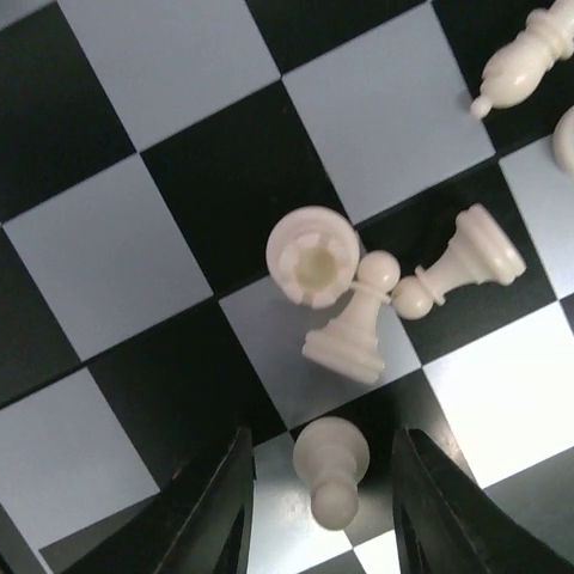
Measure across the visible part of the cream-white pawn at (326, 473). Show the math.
Actual size ~ 2.1 cm
Opposite edges: (315, 520), (340, 419)
Size in the image = sqrt((340 - 315)**2 + (520 - 419)**2) = 104 px
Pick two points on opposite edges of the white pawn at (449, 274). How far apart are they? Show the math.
Actual size ~ 2.4 cm
Opposite edges: (398, 313), (505, 233)
Size in the image = sqrt((505 - 398)**2 + (313 - 233)**2) = 134 px
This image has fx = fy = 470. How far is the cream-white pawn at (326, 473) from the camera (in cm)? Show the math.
Depth = focal length * actual size / size in the image = 470 * 2.1 / 104 = 9.5 cm
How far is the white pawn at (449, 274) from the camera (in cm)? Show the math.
Depth = focal length * actual size / size in the image = 470 * 2.4 / 134 = 8.4 cm
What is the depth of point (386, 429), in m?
0.10
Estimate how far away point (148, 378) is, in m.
0.10
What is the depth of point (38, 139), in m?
0.09
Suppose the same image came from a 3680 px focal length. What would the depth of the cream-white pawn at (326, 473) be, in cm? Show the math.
Depth = focal length * actual size / size in the image = 3680 * 2.1 / 104 = 74.3 cm
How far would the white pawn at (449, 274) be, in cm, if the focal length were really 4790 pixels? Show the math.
Depth = focal length * actual size / size in the image = 4790 * 2.4 / 134 = 85.8 cm
